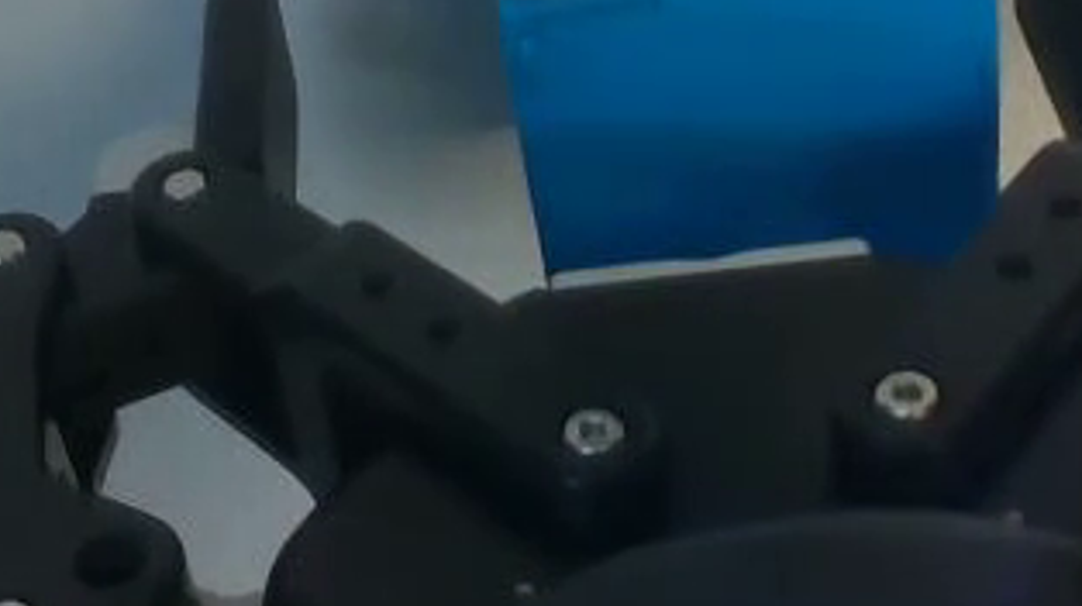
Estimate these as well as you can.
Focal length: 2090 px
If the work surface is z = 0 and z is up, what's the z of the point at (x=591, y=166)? ~2.0 inches
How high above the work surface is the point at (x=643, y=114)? ~2.0 inches
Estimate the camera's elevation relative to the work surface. ~9.0 inches
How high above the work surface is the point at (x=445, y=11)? ~0.0 inches
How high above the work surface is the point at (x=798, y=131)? ~2.0 inches
